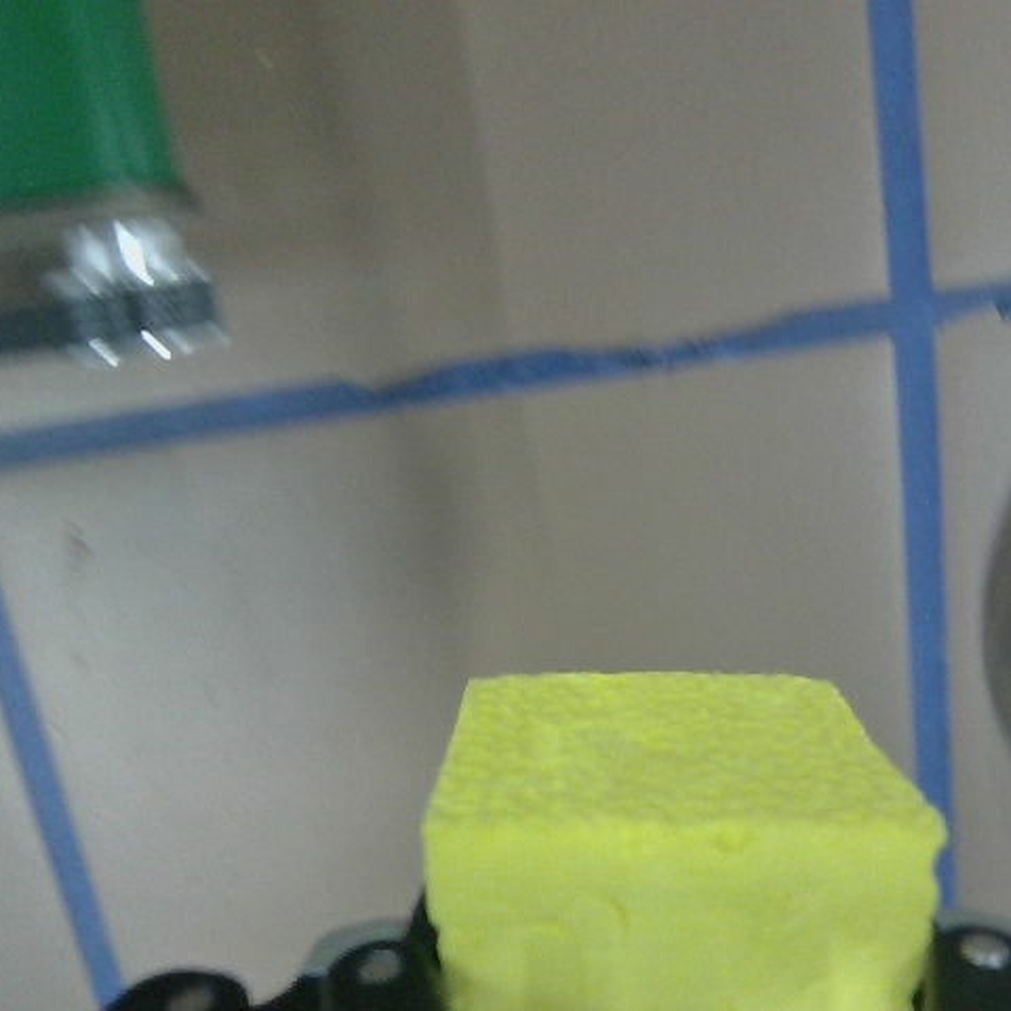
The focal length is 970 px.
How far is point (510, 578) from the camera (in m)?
0.25
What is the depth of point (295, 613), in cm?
25.6
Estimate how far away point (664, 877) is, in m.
0.11
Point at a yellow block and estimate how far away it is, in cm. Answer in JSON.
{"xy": [651, 841], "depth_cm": 10.9}
